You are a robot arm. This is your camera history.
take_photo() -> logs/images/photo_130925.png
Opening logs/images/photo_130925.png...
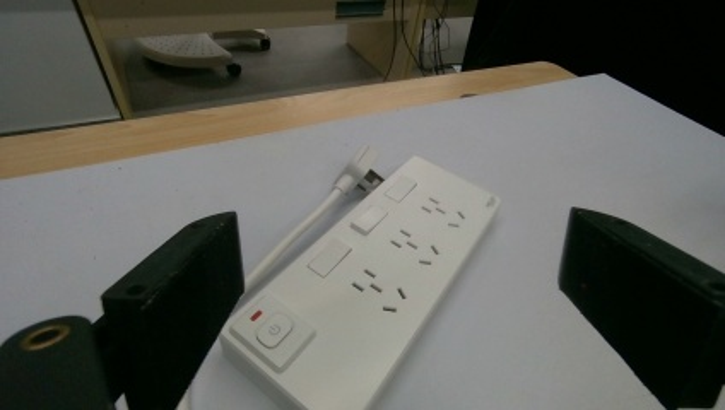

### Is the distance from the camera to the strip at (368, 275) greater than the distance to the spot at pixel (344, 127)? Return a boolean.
false

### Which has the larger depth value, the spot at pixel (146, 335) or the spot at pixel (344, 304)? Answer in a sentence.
The more distant is the spot at pixel (344, 304).

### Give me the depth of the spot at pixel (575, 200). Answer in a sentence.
The depth is 34.9 cm.

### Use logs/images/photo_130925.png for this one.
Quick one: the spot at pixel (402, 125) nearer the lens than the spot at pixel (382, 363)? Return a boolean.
false

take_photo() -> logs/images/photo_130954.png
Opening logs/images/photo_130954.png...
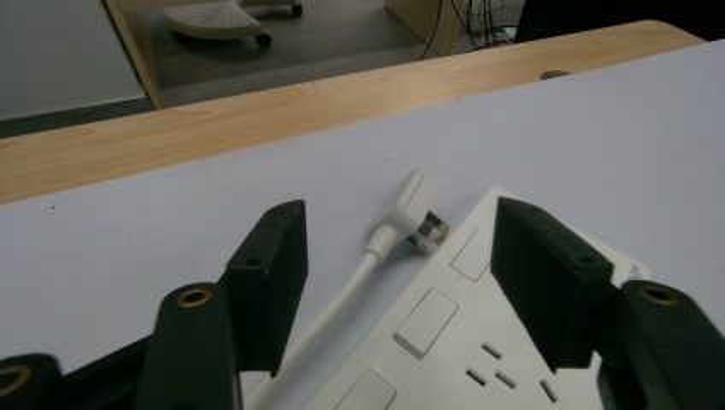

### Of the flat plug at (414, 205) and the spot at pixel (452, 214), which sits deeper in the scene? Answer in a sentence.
The spot at pixel (452, 214) is the farther one.

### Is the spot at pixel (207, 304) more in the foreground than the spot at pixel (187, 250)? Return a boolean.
true

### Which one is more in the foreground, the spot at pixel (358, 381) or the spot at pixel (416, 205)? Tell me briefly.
The spot at pixel (358, 381), I think.

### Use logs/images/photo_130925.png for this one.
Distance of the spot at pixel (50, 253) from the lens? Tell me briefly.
Close to 24.4 cm.

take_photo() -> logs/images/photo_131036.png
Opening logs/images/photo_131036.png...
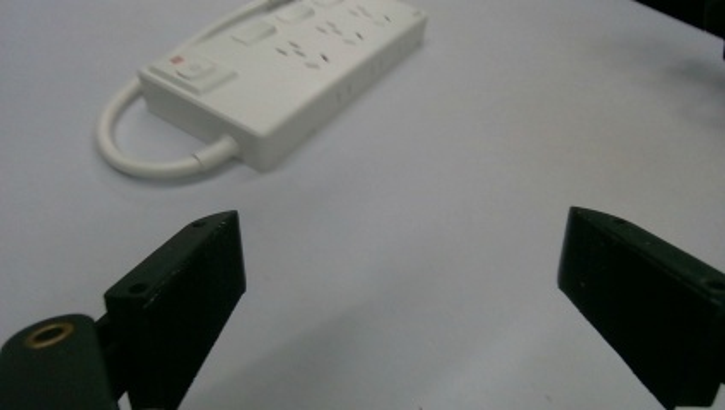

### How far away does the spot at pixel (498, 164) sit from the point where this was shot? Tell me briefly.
Somewhere near 22.8 cm.

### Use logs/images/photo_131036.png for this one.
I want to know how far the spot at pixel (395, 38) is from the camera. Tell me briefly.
Estimated at 27.1 cm.

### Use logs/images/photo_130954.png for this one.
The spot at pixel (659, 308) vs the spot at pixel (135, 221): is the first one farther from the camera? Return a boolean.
false

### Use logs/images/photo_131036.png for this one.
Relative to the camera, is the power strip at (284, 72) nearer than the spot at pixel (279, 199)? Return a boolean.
false

